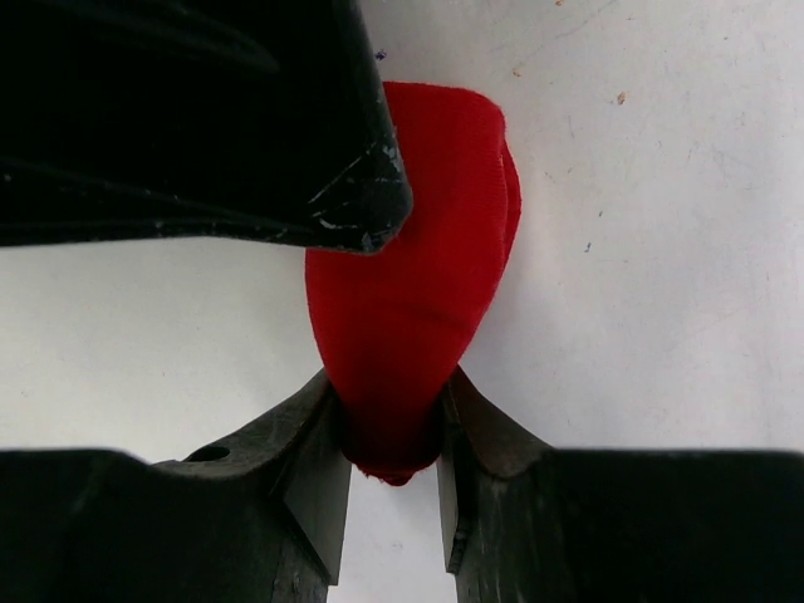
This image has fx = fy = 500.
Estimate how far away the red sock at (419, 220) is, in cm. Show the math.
True size ≈ 7.7 cm
Opposite edges: (343, 437), (465, 91)
Size in pixels = sqrt((465 - 343)^2 + (437 - 91)^2) = 367 px
Distance = focal length * true size / size in pixels = 500 * 7.7 / 367 = 10.5 cm
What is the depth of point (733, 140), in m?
0.128
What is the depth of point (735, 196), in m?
0.135
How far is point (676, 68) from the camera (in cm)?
12.2
